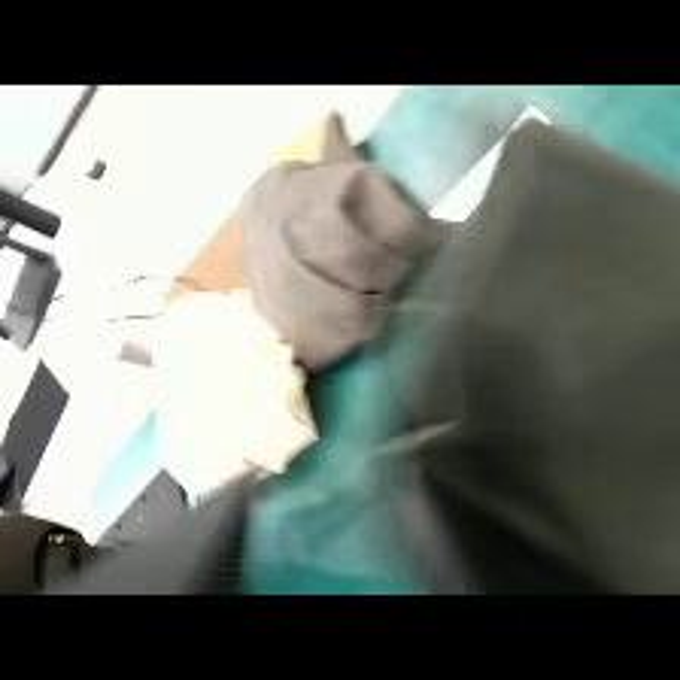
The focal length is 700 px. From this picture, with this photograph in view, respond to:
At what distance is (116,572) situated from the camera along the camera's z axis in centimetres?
11.1

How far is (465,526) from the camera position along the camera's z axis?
12.6 cm

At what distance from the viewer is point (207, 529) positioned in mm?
127

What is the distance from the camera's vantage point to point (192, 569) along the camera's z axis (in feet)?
0.369

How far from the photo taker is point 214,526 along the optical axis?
0.129 meters

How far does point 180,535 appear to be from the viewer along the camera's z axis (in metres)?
0.125

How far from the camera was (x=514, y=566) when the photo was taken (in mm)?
110

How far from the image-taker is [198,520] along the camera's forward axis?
0.433ft

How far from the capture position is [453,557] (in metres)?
0.121
